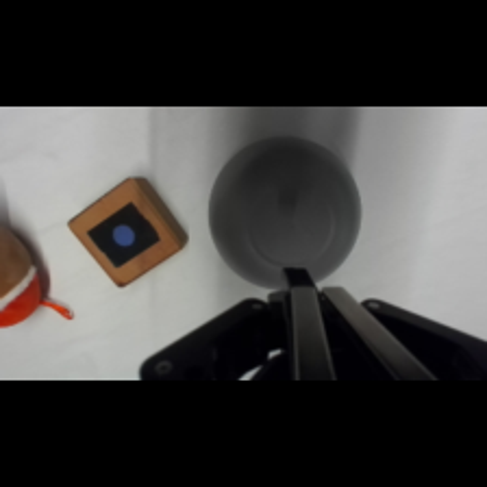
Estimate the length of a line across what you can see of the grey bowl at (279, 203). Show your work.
True span ≈ 15.5 cm
Opposite edges: (209, 214), (359, 214)
Span in pixels = 359 - 209 = 150 px
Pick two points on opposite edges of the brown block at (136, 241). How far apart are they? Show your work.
True span ≈ 8.7 cm
Opposite edges: (104, 199), (155, 266)
Span in pixels = √((155 - 104)² + (266 - 199)²) = 84 px
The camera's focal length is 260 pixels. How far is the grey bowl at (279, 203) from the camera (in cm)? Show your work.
Depth = focal length · true span / span in pixels = 260 · 15.5 / 150 = 26.9 cm
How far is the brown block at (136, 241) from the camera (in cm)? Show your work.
Depth = focal length · true span / span in pixels = 260 · 8.7 / 84 = 26.9 cm
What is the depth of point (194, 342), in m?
0.09
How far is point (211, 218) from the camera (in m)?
0.29
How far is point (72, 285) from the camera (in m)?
0.33
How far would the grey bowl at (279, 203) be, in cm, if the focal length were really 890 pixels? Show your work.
Depth = focal length · true span / span in pixels = 890 · 15.5 / 150 = 92.0 cm
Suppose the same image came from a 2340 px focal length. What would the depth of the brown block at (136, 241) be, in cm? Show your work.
Depth = focal length · true span / span in pixels = 2340 · 8.7 / 84 = 242.4 cm
